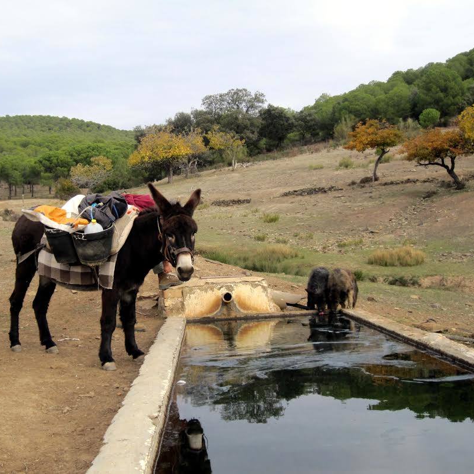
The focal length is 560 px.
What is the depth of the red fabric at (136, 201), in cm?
687.9
